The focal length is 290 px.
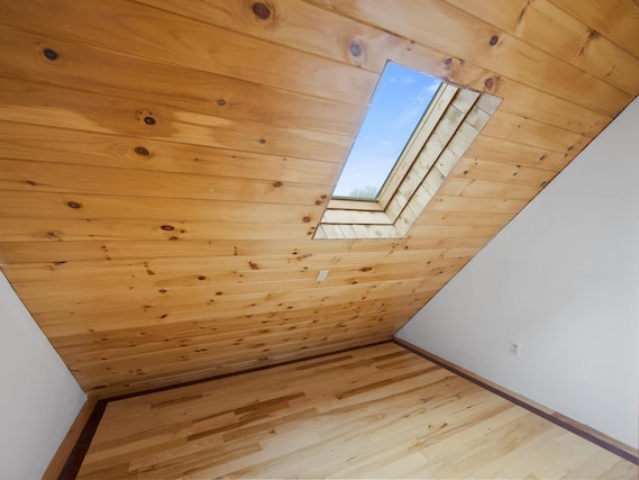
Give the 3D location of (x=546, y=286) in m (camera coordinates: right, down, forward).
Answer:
(1.41, 0.29, 1.82)

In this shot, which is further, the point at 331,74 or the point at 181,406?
the point at 181,406

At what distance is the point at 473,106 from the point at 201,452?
7.17 ft

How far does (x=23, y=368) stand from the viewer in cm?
121

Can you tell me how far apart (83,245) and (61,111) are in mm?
541

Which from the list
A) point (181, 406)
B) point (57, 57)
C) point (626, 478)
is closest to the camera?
point (57, 57)

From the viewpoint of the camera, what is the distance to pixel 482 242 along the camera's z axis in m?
2.10

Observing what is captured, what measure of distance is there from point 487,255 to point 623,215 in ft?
2.54

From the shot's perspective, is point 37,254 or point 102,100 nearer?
point 102,100

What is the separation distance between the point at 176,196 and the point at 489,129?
49.5 inches

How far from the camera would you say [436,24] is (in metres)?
0.82

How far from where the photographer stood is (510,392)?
2.10 metres

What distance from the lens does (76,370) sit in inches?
67.2

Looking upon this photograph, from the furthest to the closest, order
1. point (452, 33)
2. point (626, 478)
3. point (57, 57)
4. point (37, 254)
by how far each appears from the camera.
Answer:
point (626, 478), point (37, 254), point (452, 33), point (57, 57)

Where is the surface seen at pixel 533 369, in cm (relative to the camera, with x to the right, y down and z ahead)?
(143, 86, 196)

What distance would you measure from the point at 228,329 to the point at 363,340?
1.54 metres

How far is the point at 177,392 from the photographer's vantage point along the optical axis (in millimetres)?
2077

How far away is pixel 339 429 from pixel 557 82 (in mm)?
2045

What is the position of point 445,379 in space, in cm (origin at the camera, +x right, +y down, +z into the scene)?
(101, 112, 234)

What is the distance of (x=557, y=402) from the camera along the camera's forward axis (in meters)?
1.86

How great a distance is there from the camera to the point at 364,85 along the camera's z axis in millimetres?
908

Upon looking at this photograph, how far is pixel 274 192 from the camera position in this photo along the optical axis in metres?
1.13

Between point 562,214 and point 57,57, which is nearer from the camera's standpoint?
point 57,57
